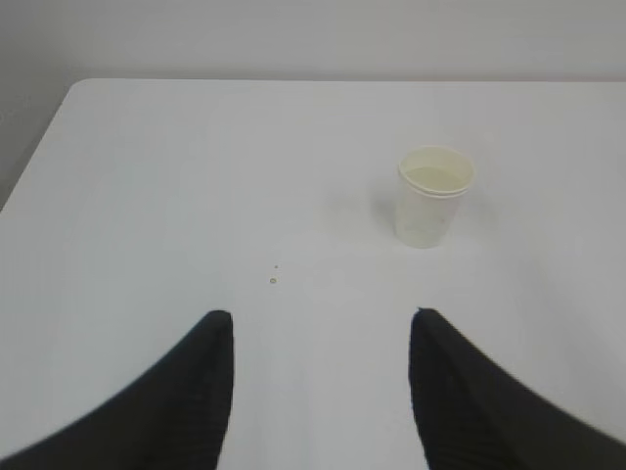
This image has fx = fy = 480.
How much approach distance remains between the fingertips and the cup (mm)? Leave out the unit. 387
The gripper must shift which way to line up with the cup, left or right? right
